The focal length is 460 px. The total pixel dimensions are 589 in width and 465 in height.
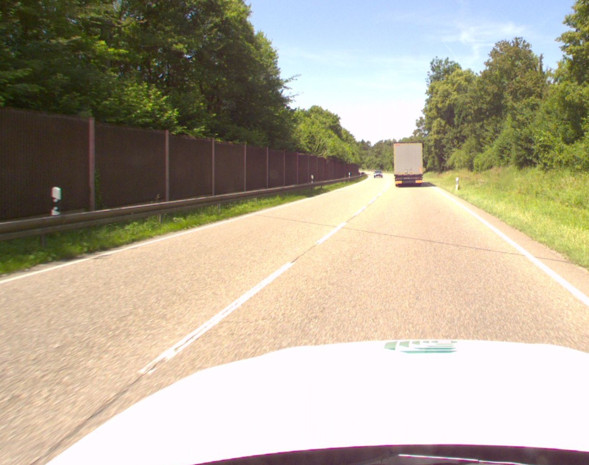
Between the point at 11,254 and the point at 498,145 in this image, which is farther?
the point at 498,145

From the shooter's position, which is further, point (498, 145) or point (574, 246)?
point (498, 145)

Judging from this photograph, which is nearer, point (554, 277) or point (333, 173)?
point (554, 277)

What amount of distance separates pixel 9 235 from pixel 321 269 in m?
5.70

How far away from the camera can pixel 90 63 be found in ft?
60.2

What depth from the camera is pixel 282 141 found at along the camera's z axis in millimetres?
35140

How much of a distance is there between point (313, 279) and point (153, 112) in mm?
13354

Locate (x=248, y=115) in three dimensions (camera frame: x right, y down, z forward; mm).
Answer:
(-2948, -8164, 33313)

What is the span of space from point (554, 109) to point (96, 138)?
2212cm

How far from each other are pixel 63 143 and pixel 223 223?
182 inches

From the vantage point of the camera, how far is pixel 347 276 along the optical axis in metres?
6.80

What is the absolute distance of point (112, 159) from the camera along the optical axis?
15473mm

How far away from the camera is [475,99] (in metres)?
43.2

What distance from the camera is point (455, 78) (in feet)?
225

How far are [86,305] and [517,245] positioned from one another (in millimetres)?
6892

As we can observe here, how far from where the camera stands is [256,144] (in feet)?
94.9

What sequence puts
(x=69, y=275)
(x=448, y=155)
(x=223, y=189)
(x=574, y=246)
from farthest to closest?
(x=448, y=155)
(x=223, y=189)
(x=69, y=275)
(x=574, y=246)

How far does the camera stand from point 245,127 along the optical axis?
32.7 meters

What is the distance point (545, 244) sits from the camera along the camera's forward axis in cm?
826

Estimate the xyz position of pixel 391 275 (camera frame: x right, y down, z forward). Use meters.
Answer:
(1.44, 0.63, 6.62)

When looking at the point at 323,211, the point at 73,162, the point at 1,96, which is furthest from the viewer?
the point at 323,211

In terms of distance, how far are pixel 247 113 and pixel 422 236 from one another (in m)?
23.9

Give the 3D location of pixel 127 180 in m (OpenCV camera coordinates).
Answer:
(-5.00, -1.74, 16.25)
